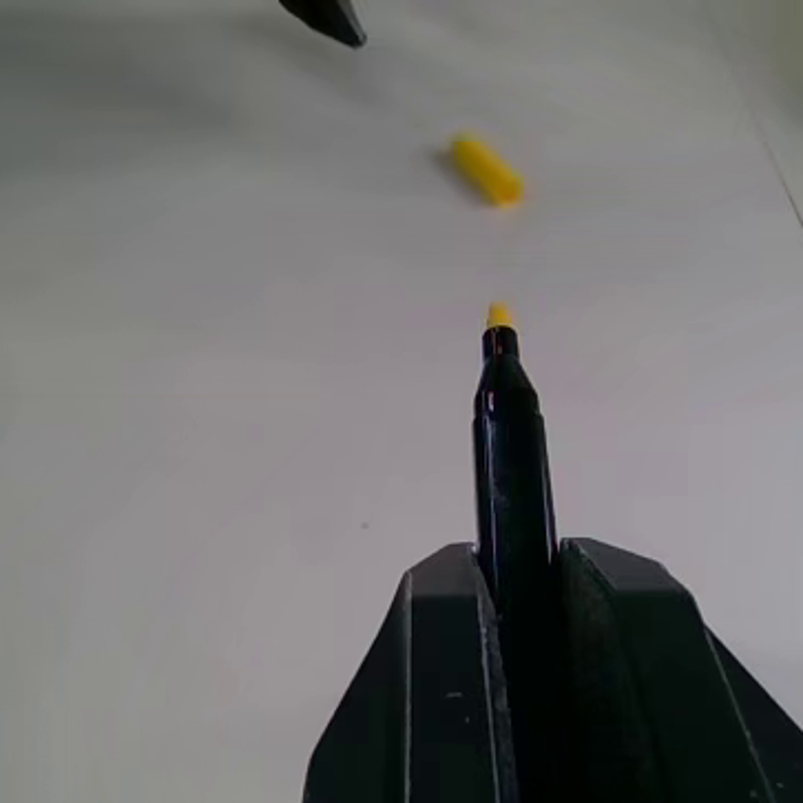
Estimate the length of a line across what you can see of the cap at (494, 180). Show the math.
Physical size ≈ 3.8 cm
Endpoints: (454, 140), (517, 203)
Size in the image = √((517 - 454)² + (203 - 140)²) = 89 px
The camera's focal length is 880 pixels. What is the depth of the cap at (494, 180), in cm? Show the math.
Depth = focal length × physical size / size in the image = 880 × 3.8 / 89 = 37.6 cm
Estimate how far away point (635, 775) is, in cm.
6.4
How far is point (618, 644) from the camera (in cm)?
7.0
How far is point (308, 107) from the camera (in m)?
0.37
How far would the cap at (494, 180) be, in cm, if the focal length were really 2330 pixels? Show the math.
Depth = focal length × physical size / size in the image = 2330 × 3.8 / 89 = 99.5 cm
